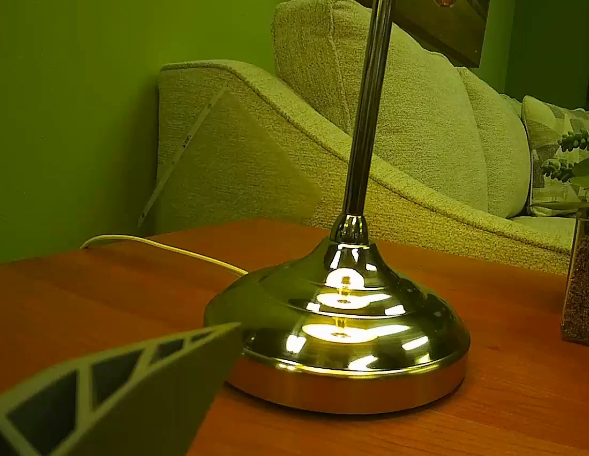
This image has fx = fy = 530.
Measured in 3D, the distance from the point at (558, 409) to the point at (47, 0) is 742 mm.
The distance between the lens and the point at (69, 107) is 745 mm.
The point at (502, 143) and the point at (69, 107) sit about 1119 mm from each other.
